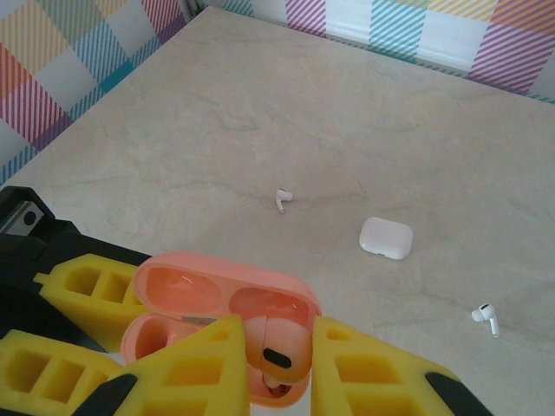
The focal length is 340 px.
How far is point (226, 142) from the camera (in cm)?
54.0
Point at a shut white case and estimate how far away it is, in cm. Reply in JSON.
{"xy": [386, 237], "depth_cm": 40.2}
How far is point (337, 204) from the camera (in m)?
0.46
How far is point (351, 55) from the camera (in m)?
0.60
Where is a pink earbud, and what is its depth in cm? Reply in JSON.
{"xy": [282, 342], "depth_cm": 9.7}
